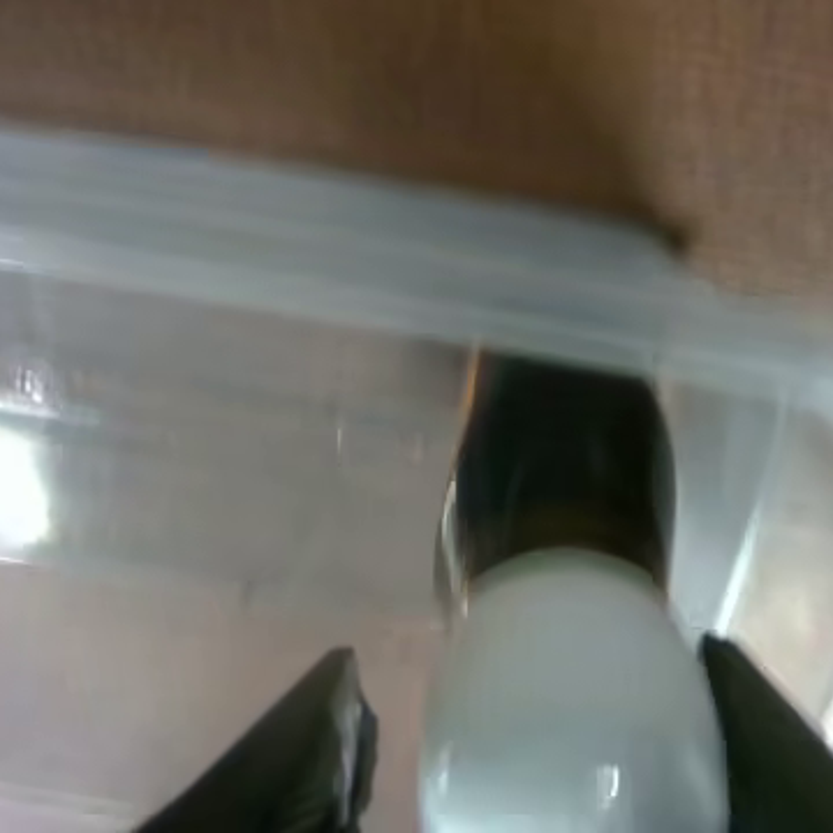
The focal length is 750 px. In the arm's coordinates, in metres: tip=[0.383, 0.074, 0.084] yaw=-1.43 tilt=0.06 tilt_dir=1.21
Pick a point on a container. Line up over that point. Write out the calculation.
Container: at (121, 343)
Spot straight below the gripper: (519, 410)
Gap right in the picture ~ -0.095 m
Gap up in the picture ~ 0.015 m
Picture right, in the arm's axes = (cos(yaw), sin(yaw)) = (cos(-1.43), sin(-1.43)) = (0.140, -0.990)
Picture up, in the arm's axes = (-sin(yaw), cos(yaw)) = (0.990, 0.140)
Move = gap right * picture right + gap up * picture up = -0.095 * (0.140, -0.990) + 0.015 * (0.990, 0.140) = (0.002, 0.096) m
New position = tip + move = (0.383, 0.074) + (0.002, 0.096) = (0.385, 0.170) m
Distance to move = sqrt(0.002**2 + 0.096**2) = 0.096 m
Lined up to begin with (within 0.02 m)? 0.096 >= 0.02, so no
